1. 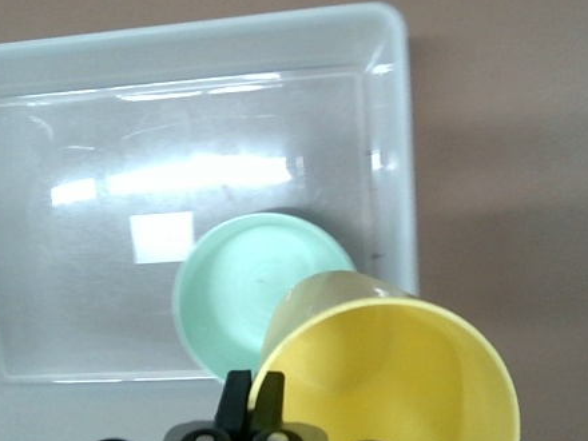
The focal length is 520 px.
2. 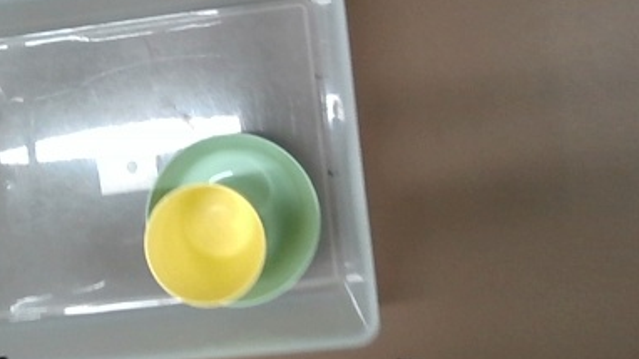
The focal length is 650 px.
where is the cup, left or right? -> left
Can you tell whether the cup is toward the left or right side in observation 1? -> right
